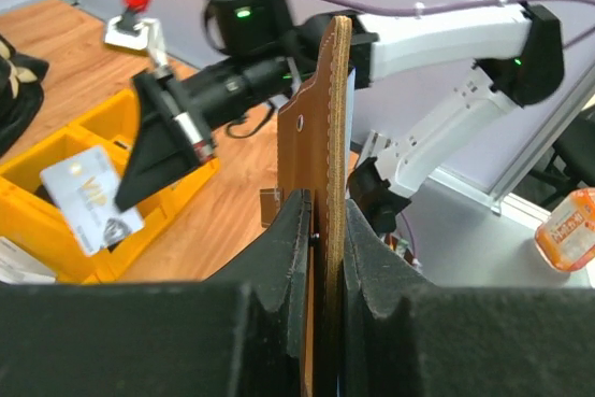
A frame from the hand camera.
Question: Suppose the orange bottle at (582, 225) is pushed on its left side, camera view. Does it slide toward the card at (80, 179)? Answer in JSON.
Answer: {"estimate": "no"}

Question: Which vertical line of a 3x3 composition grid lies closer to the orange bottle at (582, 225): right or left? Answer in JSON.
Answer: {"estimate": "right"}

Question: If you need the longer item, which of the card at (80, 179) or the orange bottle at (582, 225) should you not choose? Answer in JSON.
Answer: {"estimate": "the card"}

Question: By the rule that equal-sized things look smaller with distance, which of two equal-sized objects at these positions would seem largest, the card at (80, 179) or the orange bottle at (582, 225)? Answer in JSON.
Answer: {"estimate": "the card"}

